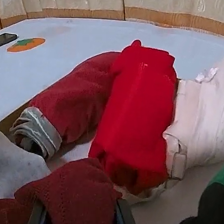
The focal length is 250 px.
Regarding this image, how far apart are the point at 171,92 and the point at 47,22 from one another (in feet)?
1.83

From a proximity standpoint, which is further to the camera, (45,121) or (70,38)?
(70,38)

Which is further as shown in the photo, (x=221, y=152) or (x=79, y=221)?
(x=221, y=152)

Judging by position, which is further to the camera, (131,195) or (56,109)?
(56,109)

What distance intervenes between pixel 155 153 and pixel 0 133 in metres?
0.12

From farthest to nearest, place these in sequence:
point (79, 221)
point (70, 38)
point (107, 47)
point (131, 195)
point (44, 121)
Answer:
point (70, 38) > point (107, 47) > point (44, 121) > point (131, 195) > point (79, 221)

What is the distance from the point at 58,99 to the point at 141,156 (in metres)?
0.08

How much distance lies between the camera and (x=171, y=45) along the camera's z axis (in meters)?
0.45

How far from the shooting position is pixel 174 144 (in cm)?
18.1

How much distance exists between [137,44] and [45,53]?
0.787 ft

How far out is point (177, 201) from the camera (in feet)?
0.58

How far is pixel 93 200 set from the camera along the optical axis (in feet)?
0.33

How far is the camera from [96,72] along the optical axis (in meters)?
0.24

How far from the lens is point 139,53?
0.784 ft

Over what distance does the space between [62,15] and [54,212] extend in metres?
0.67

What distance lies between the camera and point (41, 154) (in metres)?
0.20

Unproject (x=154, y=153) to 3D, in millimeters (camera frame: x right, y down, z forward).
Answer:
(29, 28, 171)

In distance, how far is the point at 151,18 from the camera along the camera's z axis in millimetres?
562

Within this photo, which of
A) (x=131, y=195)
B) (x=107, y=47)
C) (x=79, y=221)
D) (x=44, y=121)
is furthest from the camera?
(x=107, y=47)

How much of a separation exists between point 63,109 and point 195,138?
0.349ft

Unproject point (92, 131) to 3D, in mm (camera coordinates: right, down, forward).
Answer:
(-19, 19, 241)

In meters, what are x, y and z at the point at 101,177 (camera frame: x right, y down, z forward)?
(-0.004, 0.029, 0.108)

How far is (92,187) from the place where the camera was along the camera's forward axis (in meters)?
0.10
